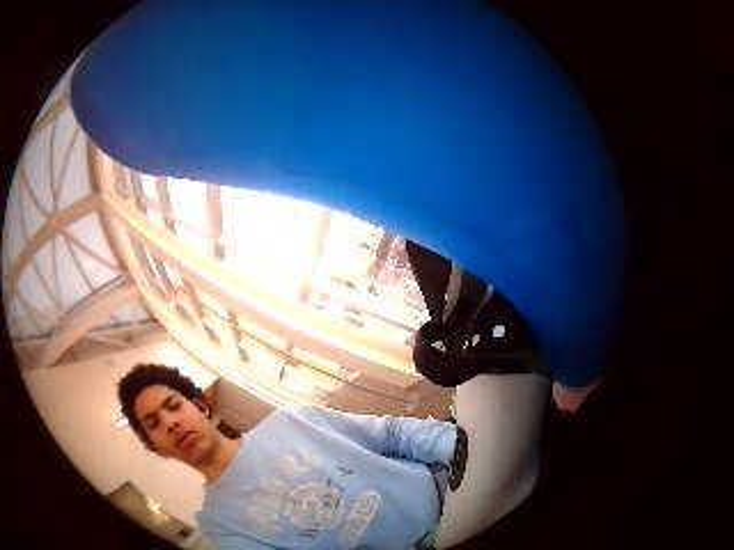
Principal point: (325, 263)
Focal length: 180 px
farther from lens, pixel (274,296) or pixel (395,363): pixel (274,296)
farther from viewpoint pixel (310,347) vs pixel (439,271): pixel (310,347)
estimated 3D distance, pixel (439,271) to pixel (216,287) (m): 1.55
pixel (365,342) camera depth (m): 1.24
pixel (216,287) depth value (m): 1.35
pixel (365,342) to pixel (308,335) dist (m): 0.43
